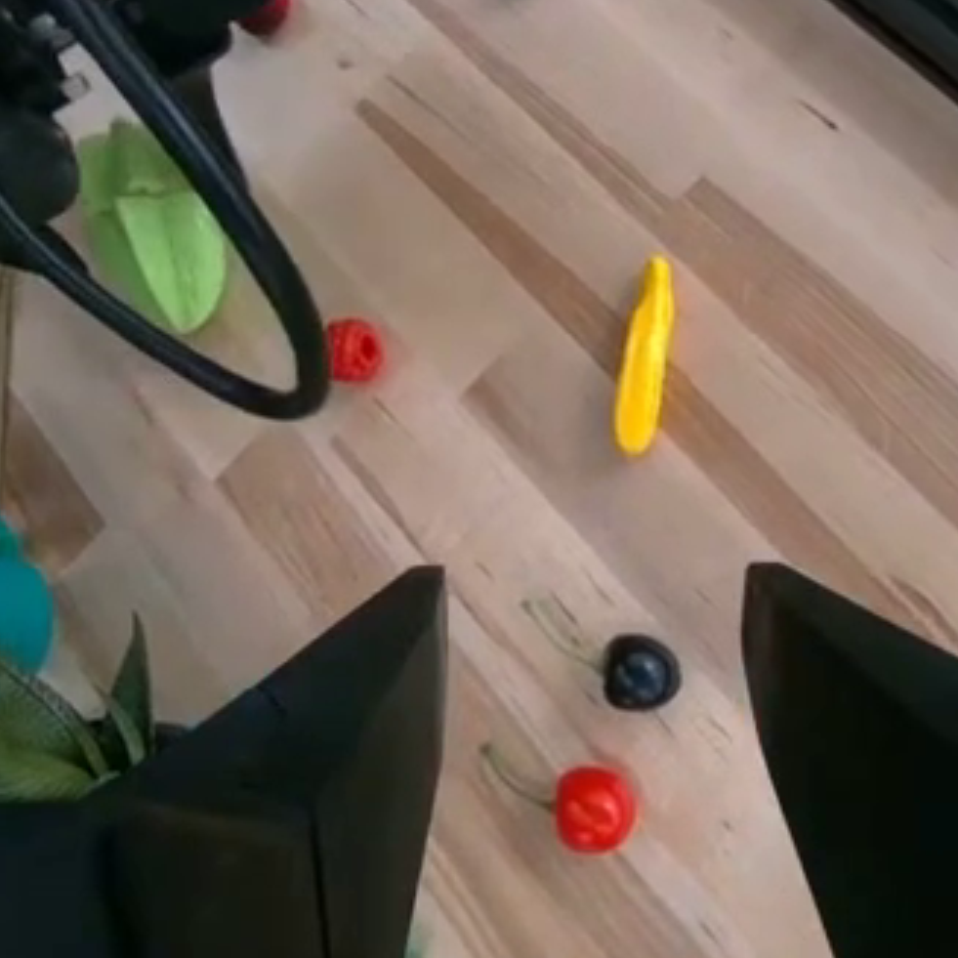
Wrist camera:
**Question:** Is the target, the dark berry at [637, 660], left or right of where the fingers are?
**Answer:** right

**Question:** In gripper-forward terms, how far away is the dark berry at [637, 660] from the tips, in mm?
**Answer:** 152 mm in the pointing direction.

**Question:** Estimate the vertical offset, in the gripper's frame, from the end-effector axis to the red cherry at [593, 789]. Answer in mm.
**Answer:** Move the gripper 150 mm down.

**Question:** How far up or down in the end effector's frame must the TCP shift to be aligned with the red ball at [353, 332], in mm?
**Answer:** Go 25 mm down.

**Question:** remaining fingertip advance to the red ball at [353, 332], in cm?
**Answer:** 22.6 cm or so.

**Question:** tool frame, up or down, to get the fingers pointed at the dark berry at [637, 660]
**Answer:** Move the gripper down.

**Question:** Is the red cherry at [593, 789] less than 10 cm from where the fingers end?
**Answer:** No.

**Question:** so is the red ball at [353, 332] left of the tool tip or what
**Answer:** Yes.

